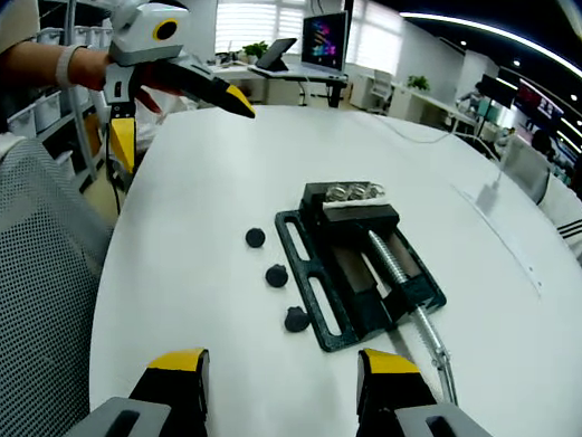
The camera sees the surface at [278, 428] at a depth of 10.3 centimeters.
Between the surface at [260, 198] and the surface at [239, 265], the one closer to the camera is the surface at [239, 265].
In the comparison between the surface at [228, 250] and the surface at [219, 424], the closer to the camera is the surface at [219, 424].
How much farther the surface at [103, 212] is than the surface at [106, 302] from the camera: 115.4 centimeters.
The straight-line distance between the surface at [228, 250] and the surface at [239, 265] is 2.0 centimeters.
